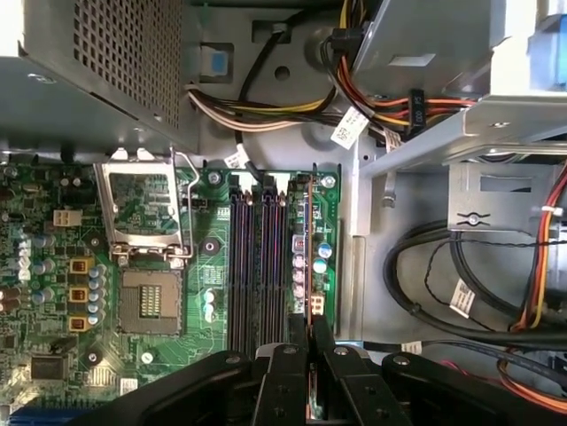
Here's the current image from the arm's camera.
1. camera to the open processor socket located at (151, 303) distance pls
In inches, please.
about 8.8 inches
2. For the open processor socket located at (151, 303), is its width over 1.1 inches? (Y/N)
Y
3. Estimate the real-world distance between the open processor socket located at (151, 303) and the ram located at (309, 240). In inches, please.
about 4.3 inches
